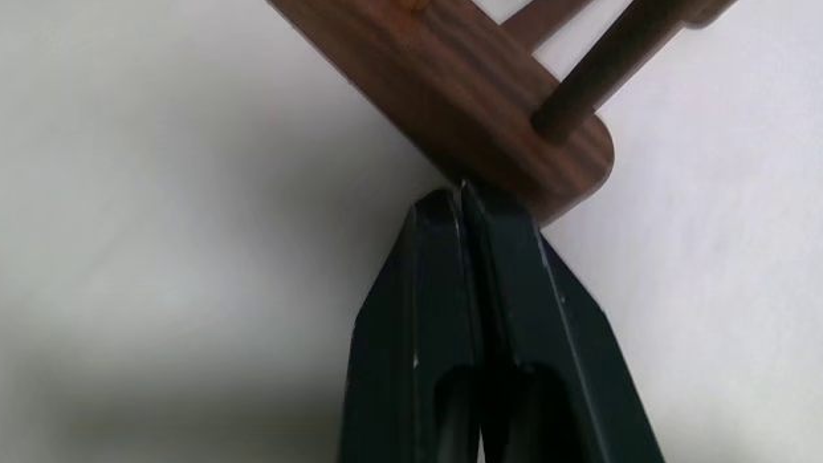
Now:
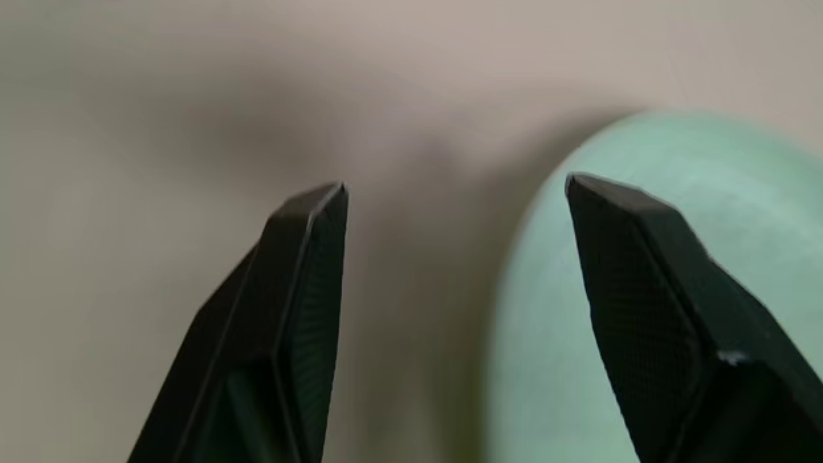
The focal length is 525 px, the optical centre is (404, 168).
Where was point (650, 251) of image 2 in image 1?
on the gripper
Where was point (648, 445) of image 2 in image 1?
on the gripper
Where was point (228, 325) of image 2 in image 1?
on the gripper
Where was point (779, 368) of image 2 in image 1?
on the gripper
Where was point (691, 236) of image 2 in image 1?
on the gripper
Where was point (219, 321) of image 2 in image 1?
on the gripper
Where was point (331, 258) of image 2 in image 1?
on the gripper
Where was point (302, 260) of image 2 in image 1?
on the gripper
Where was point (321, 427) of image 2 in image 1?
on the gripper
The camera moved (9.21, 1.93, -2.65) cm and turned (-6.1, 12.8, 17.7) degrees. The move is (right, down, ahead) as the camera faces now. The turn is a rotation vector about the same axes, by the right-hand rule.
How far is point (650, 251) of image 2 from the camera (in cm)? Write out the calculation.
In image 1: it moves with the camera, so can't triangulate
Depth ≈ 7.0 cm
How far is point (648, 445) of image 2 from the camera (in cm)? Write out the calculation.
In image 1: it moves with the camera, so can't triangulate
Depth ≈ 7.0 cm
